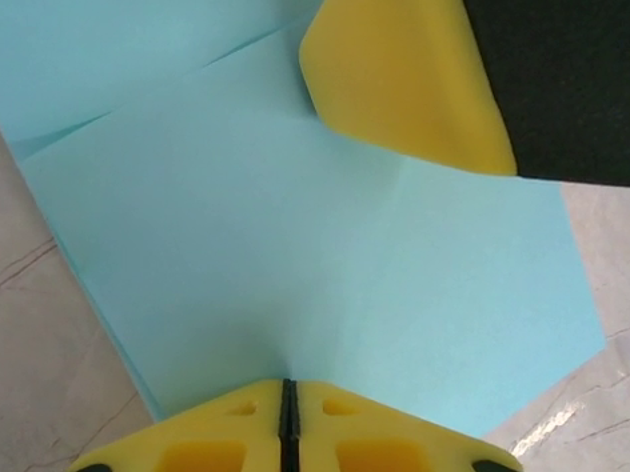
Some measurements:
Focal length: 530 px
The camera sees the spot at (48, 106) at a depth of 3.0 inches.
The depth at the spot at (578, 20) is 2.0 inches.
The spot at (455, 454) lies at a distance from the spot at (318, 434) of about 0.7 inches.
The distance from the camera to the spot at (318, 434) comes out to 2.8 inches.
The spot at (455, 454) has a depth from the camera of 2.6 inches.
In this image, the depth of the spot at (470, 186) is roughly 4.2 inches.
